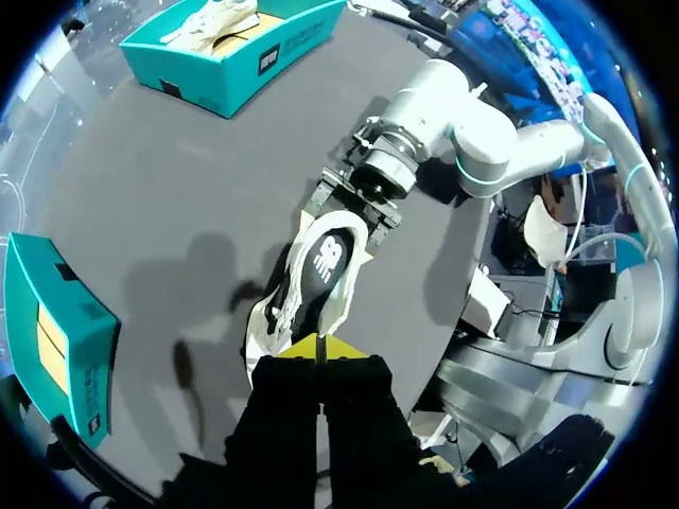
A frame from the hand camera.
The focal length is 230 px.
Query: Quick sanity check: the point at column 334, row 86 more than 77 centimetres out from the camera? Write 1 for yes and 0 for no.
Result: 0
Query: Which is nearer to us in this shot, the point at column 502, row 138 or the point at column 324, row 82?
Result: The closer one is the point at column 502, row 138.
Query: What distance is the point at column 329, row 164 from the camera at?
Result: It's roughly 36.3 centimetres from the lens.
